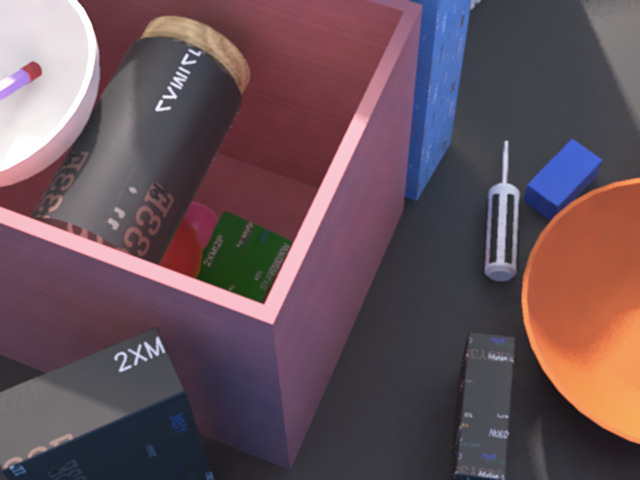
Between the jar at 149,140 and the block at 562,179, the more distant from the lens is the block.
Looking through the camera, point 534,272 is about 29.8 inches away.
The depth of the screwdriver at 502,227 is 31.4 inches.
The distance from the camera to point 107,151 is 25.2 inches.
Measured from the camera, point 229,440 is 29.2 inches away.
